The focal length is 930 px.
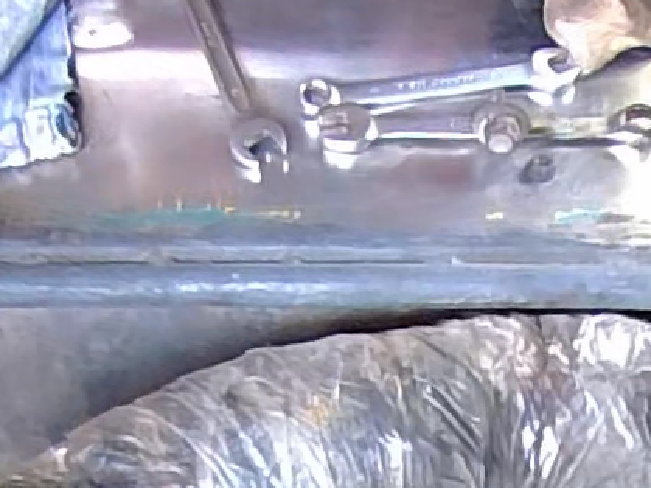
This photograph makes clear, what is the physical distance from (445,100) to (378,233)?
0.264 ft

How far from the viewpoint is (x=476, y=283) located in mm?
359

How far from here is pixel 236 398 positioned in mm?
327

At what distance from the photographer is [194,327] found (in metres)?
0.41

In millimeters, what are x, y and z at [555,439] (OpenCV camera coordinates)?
(82, 70, 329)

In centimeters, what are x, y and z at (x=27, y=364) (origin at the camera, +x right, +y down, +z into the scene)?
(-13.3, 5.4, 41.7)

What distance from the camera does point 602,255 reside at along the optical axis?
361mm

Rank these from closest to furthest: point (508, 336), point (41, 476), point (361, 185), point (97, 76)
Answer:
1. point (41, 476)
2. point (508, 336)
3. point (361, 185)
4. point (97, 76)

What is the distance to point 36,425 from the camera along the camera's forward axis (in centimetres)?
42.5

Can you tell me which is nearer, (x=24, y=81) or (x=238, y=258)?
(x=238, y=258)

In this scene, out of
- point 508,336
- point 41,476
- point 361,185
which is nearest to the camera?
point 41,476

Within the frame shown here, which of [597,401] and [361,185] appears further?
[361,185]

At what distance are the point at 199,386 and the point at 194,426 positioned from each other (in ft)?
0.06

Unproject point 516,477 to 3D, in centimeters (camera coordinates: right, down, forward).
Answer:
(6.8, 8.3, 32.8)

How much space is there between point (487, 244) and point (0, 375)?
22.4cm

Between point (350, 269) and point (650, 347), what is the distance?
0.383ft

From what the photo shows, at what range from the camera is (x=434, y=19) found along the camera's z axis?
17.71 inches

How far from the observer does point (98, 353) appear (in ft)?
1.36

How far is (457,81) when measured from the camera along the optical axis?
42.4 cm

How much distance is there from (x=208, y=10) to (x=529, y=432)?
0.823 feet

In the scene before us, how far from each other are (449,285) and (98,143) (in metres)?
0.17

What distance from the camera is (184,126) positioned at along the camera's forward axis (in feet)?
1.38

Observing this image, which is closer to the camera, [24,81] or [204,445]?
[204,445]
